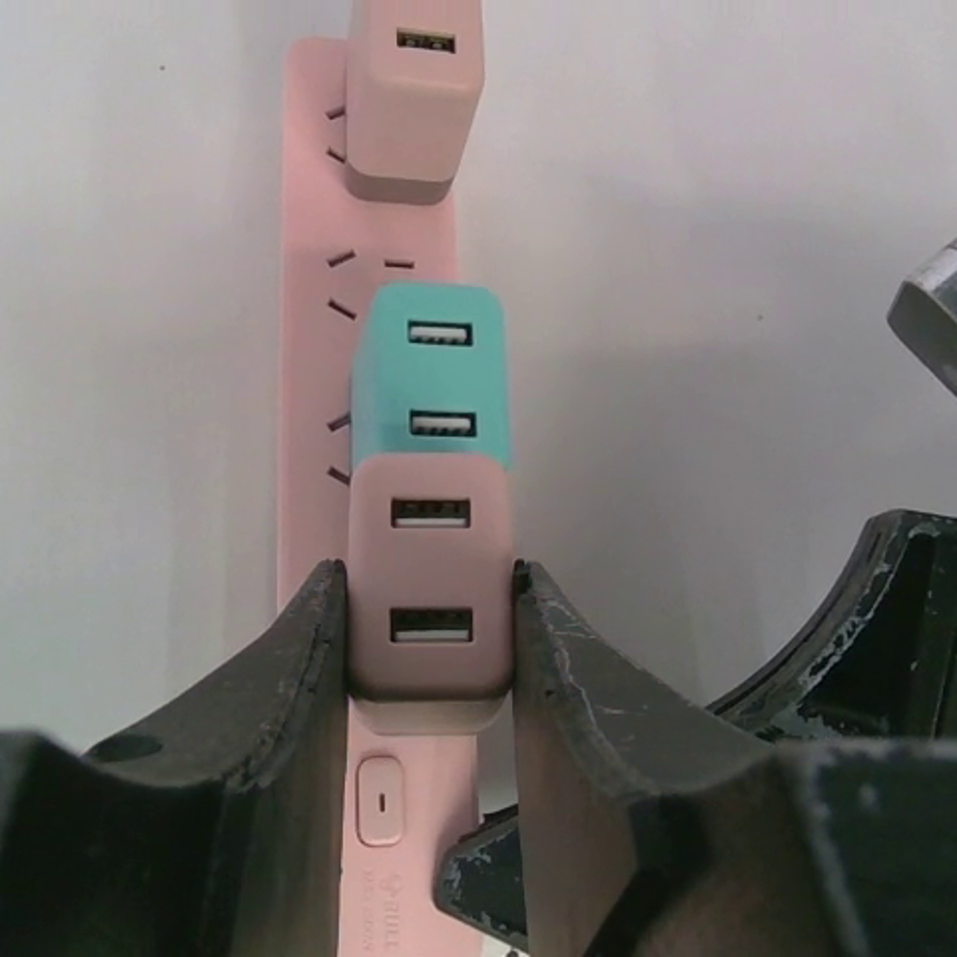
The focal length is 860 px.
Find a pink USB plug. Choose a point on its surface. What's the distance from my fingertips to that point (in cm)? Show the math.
Where the fingertips would meet: at (436, 584), depth ~ 14.9 cm
Pink USB plug: at (413, 44), depth ~ 17.9 cm
Forward = object depth - fingertip depth = 17.9 - 14.9 = 3.0 cm
Right of the fingertips ~ -0.5 cm
Down from the fingertips ~ -11.0 cm
Total distance = sqrt(forward**2 + right**2 + down**2) = sqrt(3.0**2 + (-0.5)**2 + (-11.0)**2) = 11.4 cm
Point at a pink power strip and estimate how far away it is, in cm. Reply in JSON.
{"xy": [361, 244], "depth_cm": 20.0}
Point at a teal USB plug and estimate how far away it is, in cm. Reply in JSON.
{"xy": [431, 403], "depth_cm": 14.8}
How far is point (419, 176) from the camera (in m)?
0.197
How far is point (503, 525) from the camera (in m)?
0.131
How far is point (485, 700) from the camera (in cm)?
12.7
